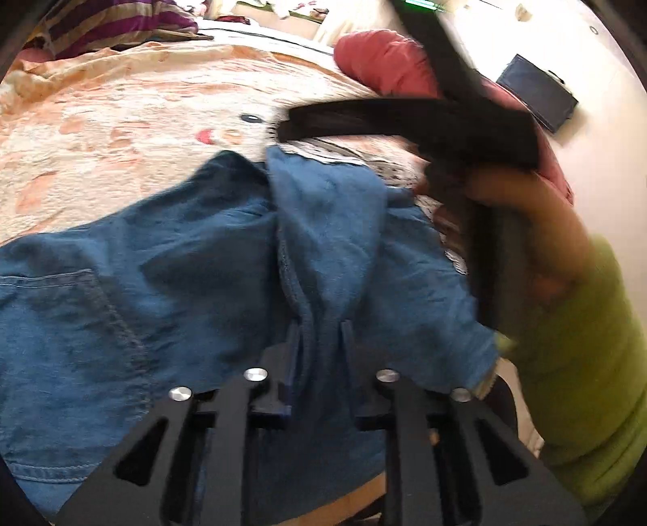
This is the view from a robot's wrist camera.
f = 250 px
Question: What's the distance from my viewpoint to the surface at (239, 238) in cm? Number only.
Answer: 13.0

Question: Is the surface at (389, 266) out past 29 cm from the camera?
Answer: No

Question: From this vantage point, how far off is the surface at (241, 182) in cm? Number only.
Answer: 16.5

